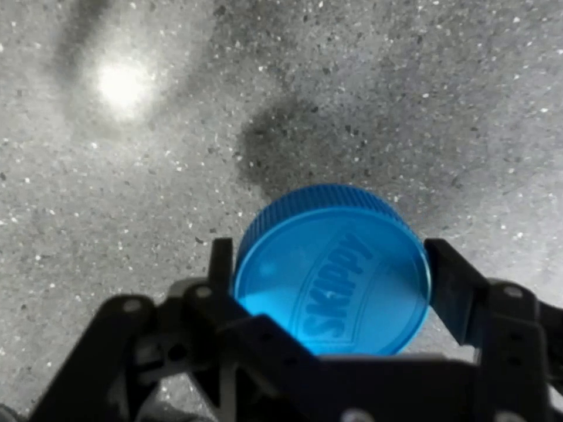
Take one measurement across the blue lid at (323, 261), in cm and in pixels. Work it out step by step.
True size ≈ 7.0 cm
Edges: (255, 218), (421, 323)
Size in the image = √((421 - 255)² + (323 - 218)²) = 196 px
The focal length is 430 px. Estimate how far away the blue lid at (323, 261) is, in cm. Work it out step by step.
Distance from the camera = focal length × true size / size in the image = 430 × 7.0 / 196 = 15.4 cm
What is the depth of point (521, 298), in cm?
11.7
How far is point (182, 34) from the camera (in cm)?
18.7
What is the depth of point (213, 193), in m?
0.217
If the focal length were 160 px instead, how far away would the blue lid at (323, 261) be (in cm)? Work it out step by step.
Distance from the camera = focal length × true size / size in the image = 160 × 7.0 / 196 = 5.7 cm
